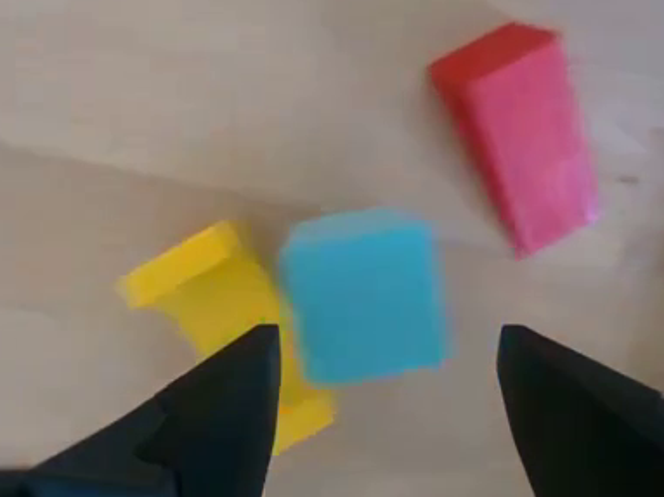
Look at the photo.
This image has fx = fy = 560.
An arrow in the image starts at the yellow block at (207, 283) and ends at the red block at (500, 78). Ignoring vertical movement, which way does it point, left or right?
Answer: right
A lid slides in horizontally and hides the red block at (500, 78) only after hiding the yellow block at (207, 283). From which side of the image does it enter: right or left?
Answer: left
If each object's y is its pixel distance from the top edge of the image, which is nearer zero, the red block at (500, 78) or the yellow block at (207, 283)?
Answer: the red block
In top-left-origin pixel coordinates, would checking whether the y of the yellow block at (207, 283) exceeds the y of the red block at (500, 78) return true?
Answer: yes
